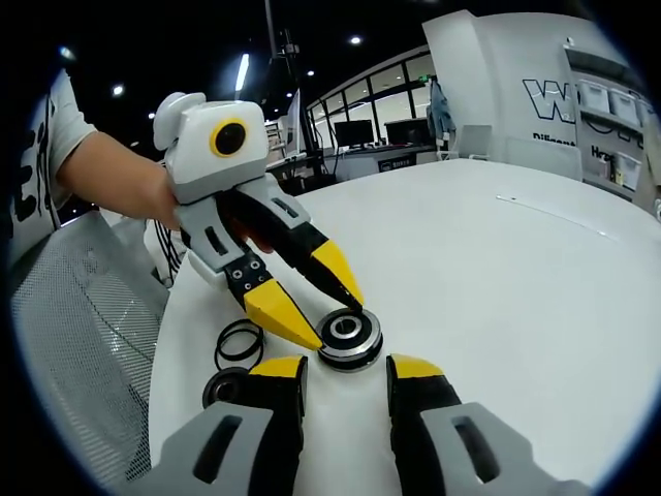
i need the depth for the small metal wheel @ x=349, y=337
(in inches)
4.8
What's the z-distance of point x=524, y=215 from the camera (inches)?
9.9
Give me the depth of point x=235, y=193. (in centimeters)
14.9
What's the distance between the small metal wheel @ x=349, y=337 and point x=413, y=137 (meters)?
2.668
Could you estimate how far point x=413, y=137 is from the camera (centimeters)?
221.2
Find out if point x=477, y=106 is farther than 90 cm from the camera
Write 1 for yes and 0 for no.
1
